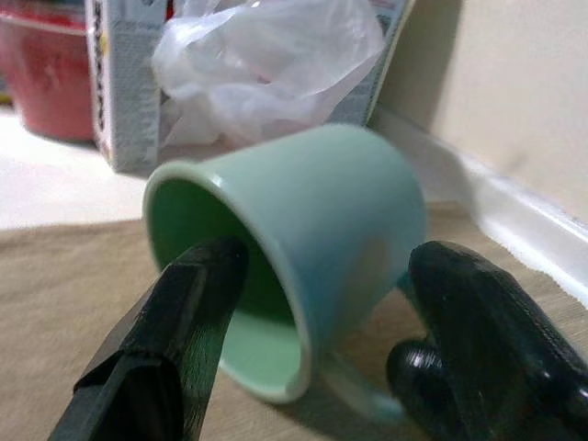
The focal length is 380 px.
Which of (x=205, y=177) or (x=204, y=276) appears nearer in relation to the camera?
(x=204, y=276)

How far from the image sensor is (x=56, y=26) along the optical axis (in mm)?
236

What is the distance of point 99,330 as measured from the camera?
15.4 cm

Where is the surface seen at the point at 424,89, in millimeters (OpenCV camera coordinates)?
(126, -131, 364)

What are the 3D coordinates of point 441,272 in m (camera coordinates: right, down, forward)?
(0.034, 0.012, 0.086)

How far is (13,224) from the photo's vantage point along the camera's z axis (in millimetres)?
198

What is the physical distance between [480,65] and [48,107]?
0.341m

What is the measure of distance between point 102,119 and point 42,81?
53 mm

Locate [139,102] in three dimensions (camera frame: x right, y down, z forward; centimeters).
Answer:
(-10.1, -7.7, 23.8)

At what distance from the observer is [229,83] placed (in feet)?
0.667

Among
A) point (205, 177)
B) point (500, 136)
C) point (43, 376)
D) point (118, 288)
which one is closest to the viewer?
point (205, 177)

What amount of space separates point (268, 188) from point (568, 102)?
0.837 ft

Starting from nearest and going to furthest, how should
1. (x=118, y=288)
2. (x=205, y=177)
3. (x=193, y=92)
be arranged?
1. (x=205, y=177)
2. (x=118, y=288)
3. (x=193, y=92)

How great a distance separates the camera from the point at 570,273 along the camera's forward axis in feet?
0.800

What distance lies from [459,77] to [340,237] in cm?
29.1

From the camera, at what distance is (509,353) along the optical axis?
6.1cm

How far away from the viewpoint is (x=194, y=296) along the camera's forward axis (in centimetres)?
7.1

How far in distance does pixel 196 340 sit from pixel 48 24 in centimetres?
26.4

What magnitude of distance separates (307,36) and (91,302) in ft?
0.584

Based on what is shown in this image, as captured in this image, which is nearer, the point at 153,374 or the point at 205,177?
the point at 153,374

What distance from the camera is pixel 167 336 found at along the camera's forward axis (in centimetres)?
6.2

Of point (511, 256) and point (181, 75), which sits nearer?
point (181, 75)

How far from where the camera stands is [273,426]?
5.26 inches
